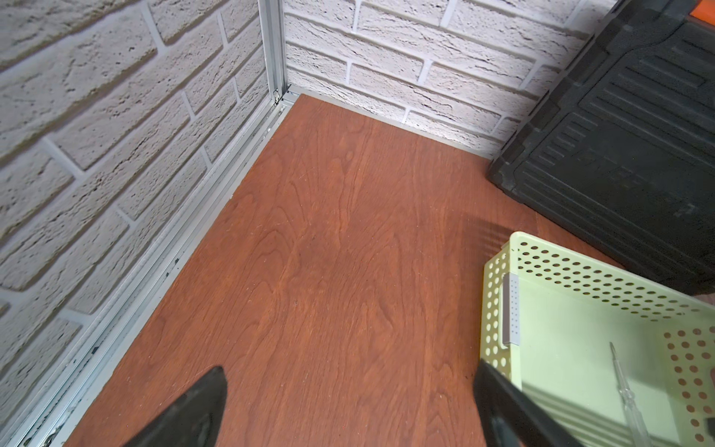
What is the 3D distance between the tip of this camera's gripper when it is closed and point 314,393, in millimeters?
238

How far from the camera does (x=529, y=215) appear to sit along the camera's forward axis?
0.47m

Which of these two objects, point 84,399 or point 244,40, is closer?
point 84,399

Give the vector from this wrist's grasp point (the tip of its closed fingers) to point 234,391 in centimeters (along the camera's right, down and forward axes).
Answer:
(-13.2, 12.1, 18.5)

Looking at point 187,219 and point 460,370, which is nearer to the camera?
point 460,370

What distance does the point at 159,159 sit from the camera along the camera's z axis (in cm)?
33.8

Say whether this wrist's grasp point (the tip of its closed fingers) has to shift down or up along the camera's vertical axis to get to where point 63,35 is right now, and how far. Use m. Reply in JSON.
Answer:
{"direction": "up", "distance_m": 0.198}

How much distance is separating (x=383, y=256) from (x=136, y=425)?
334 millimetres

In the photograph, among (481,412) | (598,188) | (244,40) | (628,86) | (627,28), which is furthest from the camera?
(244,40)

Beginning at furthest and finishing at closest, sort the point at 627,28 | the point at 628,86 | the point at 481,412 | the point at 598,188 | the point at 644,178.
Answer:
the point at 598,188 > the point at 644,178 > the point at 628,86 > the point at 627,28 > the point at 481,412

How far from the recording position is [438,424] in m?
0.29

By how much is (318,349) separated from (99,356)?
10.18 inches

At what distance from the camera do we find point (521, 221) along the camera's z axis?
18.09 inches

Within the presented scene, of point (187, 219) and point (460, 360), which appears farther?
point (187, 219)

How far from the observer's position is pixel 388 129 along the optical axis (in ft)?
1.74

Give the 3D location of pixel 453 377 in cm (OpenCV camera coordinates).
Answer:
(12.7, 17.9, 31.8)

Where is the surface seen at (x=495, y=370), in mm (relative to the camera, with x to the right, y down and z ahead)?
(48, 45, 84)

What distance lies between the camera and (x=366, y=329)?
0.33 meters

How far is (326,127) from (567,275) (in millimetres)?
467

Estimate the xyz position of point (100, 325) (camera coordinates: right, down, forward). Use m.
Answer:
(-0.315, 0.115, 0.311)

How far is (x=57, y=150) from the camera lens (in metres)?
0.23

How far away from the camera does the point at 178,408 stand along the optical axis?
0.233 feet

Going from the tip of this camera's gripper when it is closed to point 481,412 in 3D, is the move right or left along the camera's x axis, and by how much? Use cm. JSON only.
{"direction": "right", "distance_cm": 4.5}

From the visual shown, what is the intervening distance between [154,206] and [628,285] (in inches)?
26.26

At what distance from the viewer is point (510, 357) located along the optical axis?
0.26 m

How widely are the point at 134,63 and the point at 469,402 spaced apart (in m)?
0.52

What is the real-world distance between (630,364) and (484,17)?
20.74 inches
